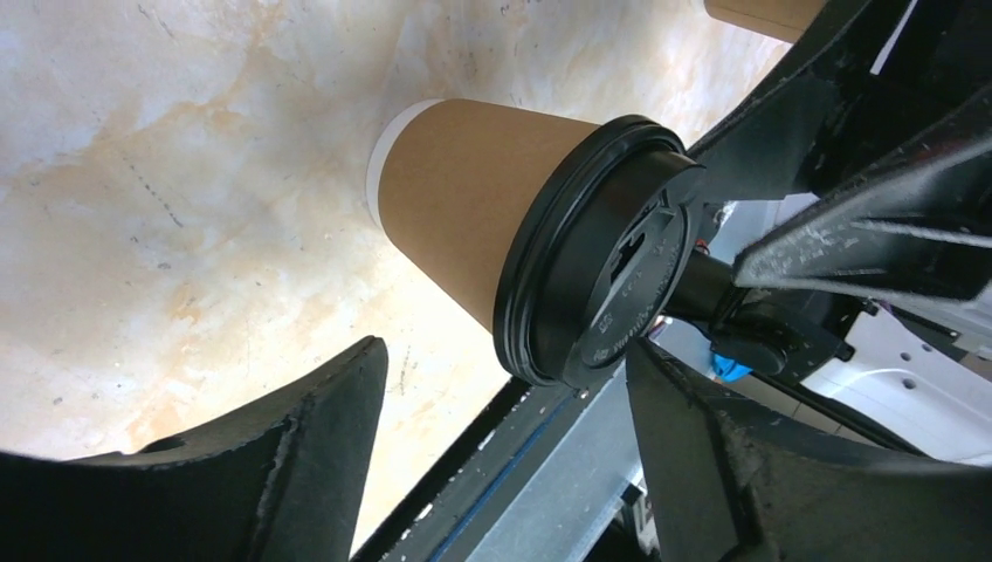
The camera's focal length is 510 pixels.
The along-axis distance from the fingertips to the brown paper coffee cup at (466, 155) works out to 0.05 m.
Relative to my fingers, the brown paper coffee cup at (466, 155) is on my left.
